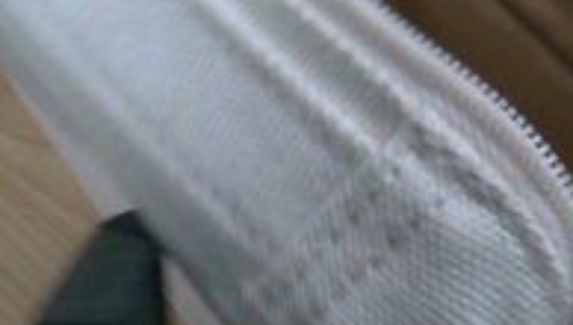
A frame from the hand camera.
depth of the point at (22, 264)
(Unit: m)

approx. 0.162 m

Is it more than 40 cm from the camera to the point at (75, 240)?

no

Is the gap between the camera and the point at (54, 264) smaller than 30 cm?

yes

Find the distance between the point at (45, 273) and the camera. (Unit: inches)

approx. 6.4 in

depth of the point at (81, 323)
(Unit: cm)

approx. 6.7 cm

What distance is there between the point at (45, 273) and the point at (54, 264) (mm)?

approx. 3 mm

